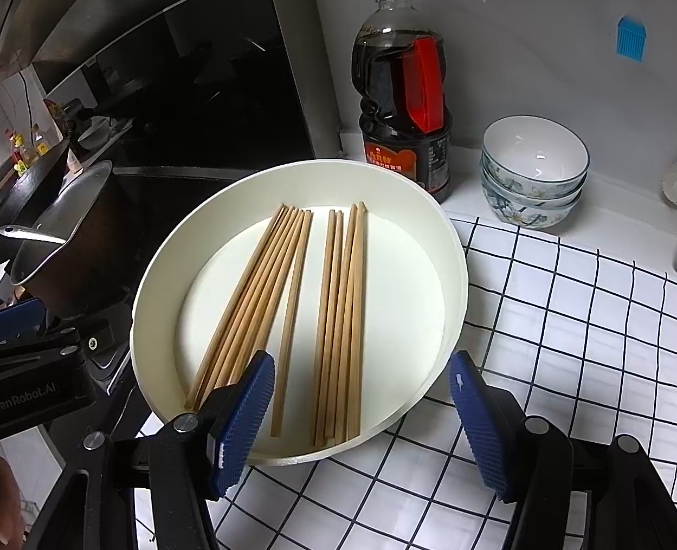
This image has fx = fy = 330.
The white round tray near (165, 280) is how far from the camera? around 31.0 cm
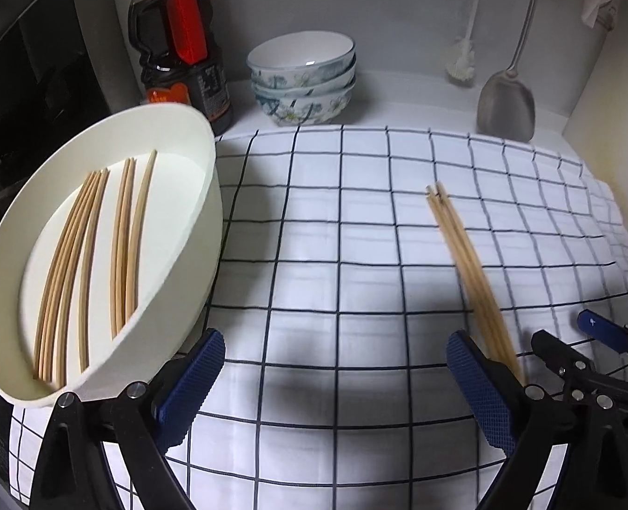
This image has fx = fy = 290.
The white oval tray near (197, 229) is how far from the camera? around 14.0 cm
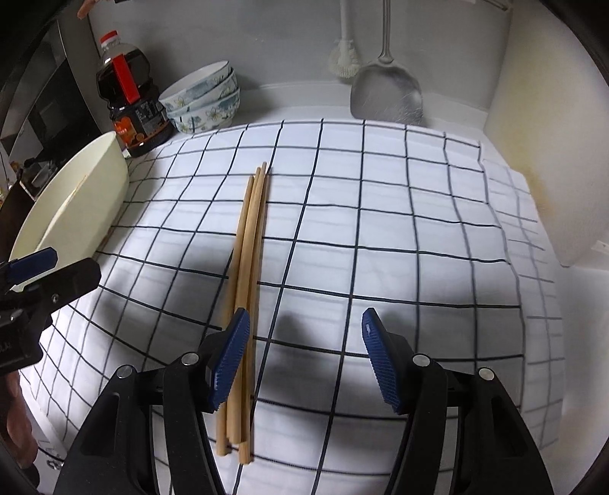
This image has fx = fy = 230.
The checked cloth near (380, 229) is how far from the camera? around 17.8 cm
